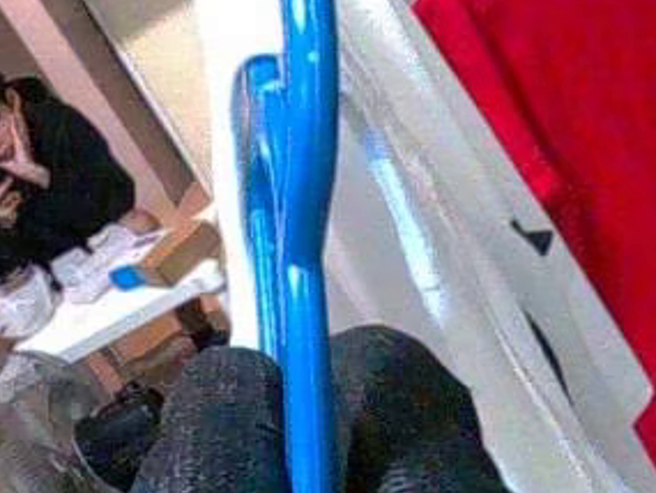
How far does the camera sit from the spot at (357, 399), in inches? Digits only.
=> 3.2
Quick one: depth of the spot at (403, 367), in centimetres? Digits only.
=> 8.8
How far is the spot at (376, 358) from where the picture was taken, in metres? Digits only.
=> 0.089
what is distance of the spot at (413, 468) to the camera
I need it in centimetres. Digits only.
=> 7.1
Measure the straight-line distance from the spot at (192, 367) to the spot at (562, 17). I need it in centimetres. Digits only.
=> 82.0
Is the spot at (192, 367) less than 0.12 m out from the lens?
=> Yes.
